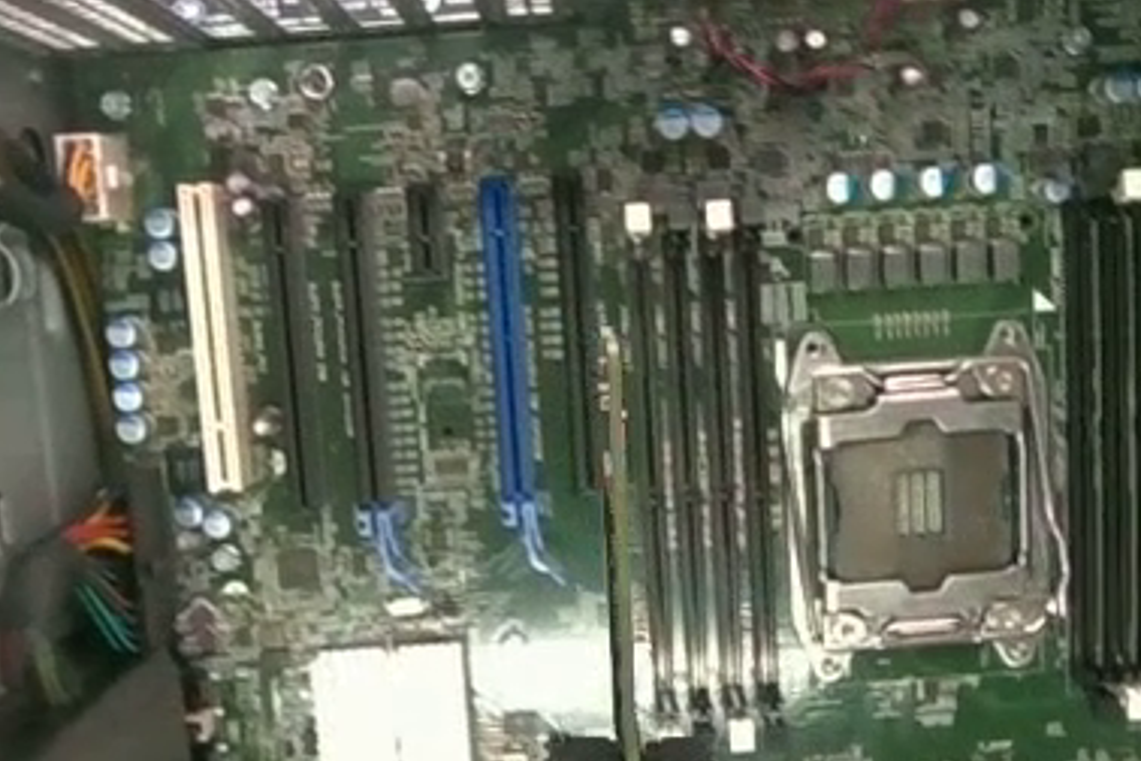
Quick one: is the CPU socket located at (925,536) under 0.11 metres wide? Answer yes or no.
yes
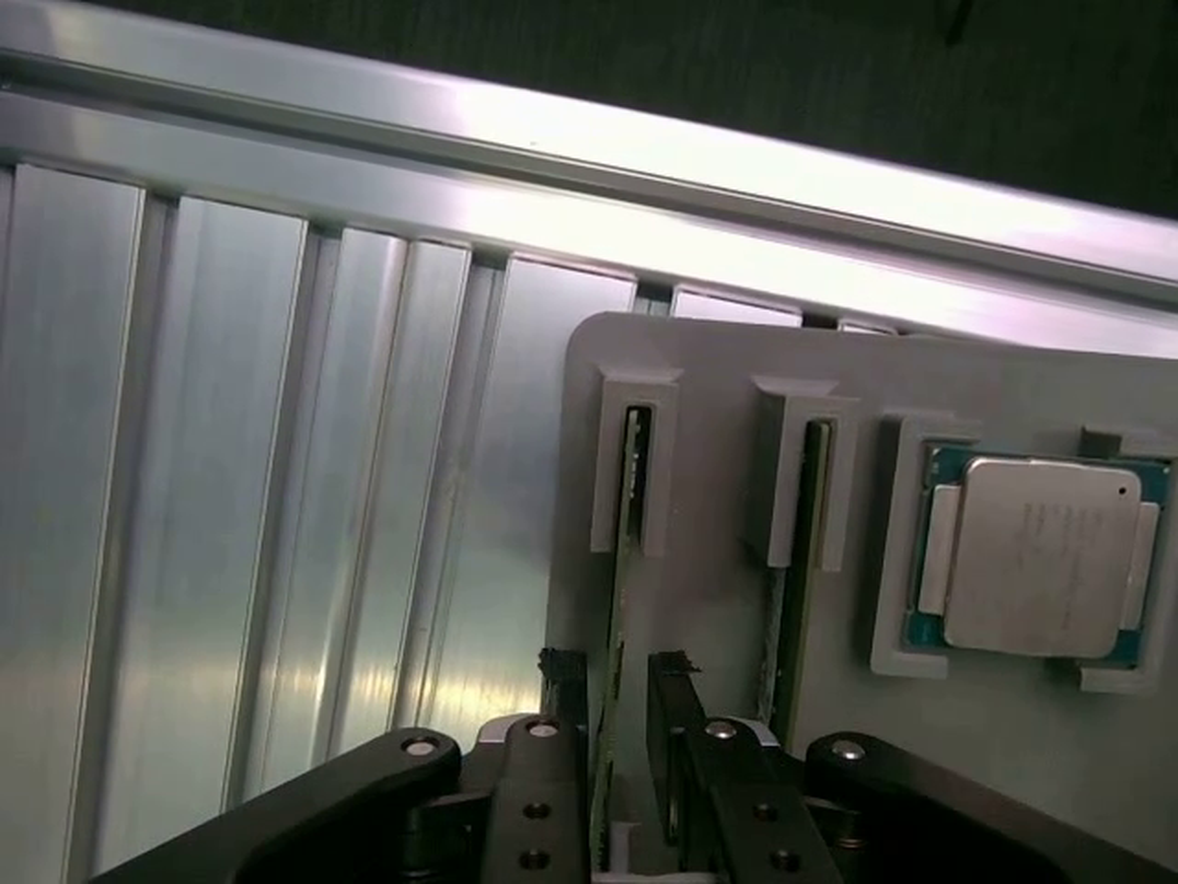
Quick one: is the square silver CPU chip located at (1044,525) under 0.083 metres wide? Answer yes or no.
yes
